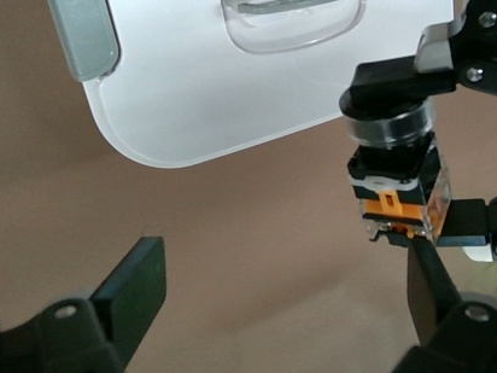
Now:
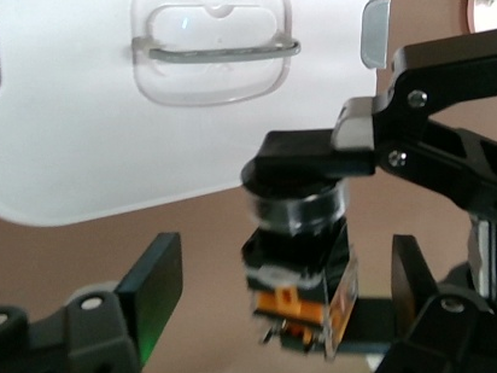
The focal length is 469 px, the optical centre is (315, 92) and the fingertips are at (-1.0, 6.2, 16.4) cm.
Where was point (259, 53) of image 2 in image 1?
out of view
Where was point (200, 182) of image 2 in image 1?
[297, 120]
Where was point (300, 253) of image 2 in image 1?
[397, 163]
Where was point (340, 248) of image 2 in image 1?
[431, 156]
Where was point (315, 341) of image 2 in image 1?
[417, 235]
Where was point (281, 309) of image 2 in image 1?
[386, 211]
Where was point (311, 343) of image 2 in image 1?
[414, 237]
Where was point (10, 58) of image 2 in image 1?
[125, 30]
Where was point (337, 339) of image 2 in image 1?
[436, 233]
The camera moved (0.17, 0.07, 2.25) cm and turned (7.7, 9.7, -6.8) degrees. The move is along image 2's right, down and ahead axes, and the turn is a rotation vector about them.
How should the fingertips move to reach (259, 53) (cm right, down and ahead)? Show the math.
Same point in image 1: out of view, so can't triangulate
Depth by eye ≈ 31.1 cm
Right of the camera = (x − centre x) × depth / focal length = (259 − 315) × 31.1 / 469 = -3.7 cm
Down from the camera = (y − centre y) × depth / focal length = (53 − 92) × 31.1 / 469 = -2.6 cm
From the fingertips = (right, down, depth) − fingertips = (-3.7, -2.6, 31.1) − (-1.0, 6.2, 16.4) = (-2.7, -8.8, 14.7) cm
Would closing now pinch that exact spot? no
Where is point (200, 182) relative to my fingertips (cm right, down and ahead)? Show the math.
Same point in image 1: (297, 120)
Lens distortion: small
Corrected for the turn = (297, 120) rotated by (-7.7, -9.7, 6.8) degrees = (208, 178)
Disparity in x = 208 − 200 = 8 px, too small to triangulate
Depth by eye ≈ 35.6 cm
Right of the camera = (x − centre x) × depth / focal length = (200 − 315) × 35.6 / 469 = -8.7 cm
Down from the camera = (y − centre y) × depth / focal length = (182 − 92) × 35.6 / 469 = 6.8 cm
From the fingertips = (right, down, depth) − fingertips = (-8.7, 6.8, 35.6) − (-1.0, 6.2, 16.4) = (-7.7, 0.6, 19.2) cm
Would closing now pinch that exact spot? no
